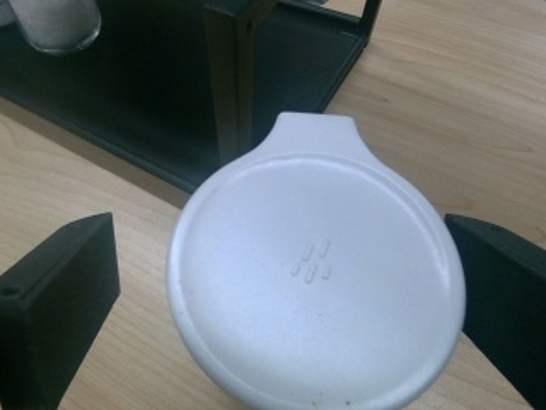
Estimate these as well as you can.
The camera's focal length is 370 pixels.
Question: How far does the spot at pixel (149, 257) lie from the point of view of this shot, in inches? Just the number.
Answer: 8.3

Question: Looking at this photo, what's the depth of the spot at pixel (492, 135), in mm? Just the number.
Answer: 260

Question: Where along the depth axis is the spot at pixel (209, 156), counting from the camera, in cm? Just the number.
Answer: 24.1

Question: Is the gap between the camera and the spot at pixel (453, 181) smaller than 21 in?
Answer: Yes

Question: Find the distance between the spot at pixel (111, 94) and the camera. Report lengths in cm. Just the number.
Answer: 26.8

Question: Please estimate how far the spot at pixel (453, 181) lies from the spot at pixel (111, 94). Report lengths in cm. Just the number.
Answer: 24.3

